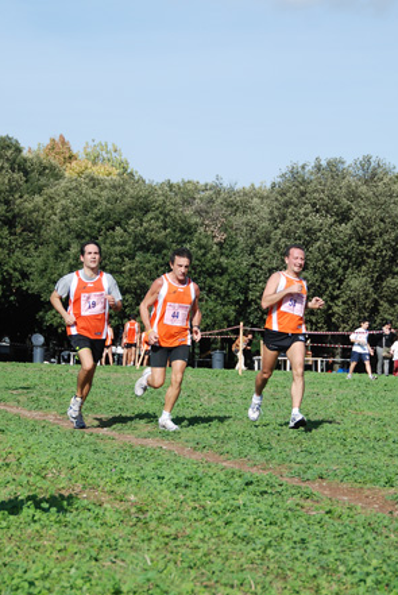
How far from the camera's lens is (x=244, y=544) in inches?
226

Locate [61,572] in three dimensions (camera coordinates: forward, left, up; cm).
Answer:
(497, 81, -161)

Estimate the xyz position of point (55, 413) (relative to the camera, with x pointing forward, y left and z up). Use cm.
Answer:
(1494, 250, -203)

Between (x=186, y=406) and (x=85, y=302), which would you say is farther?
(x=186, y=406)

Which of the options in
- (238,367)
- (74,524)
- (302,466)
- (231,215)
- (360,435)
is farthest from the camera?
(231,215)

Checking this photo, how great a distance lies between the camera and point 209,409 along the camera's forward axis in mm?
15481

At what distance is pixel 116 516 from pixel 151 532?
0.46 m

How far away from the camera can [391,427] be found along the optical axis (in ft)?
43.4

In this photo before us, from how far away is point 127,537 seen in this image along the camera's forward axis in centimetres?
585

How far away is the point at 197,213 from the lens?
58.9 meters

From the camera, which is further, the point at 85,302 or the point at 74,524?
the point at 85,302

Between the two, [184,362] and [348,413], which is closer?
[184,362]

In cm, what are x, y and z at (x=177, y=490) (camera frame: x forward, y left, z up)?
(736, 19, -166)

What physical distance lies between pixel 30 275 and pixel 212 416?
40604 millimetres

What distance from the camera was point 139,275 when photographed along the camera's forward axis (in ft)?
163

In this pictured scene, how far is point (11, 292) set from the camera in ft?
175

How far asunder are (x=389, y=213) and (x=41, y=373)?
28556 millimetres

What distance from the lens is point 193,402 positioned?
55.4ft

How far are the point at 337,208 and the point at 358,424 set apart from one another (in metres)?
37.0

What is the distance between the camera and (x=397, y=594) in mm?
4731

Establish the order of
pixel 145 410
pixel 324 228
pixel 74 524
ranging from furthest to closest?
pixel 324 228
pixel 145 410
pixel 74 524

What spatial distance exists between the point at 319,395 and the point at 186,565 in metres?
14.8

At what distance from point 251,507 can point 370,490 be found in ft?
5.54
